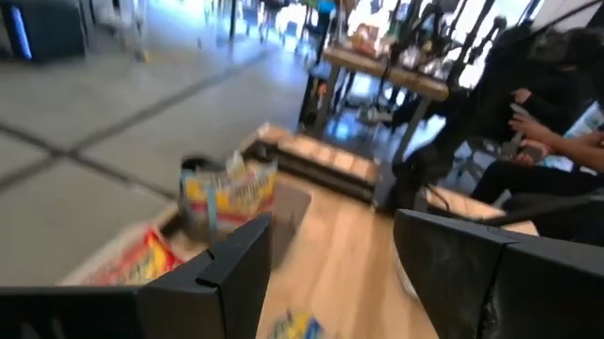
> Which direction, left or right, do you sweep the red-trimmed packet at column 147, row 259 to get it farther from the gripper, as the camera sees it?
(a) right
(b) left
(b)
> If the red-trimmed packet at column 147, row 259 is dragged toward the blue-trimmed Maruchan packet at column 298, row 326, which side of the red-trimmed packet at column 147, row 259 trails, right or left?
(a) right
(b) left
(b)
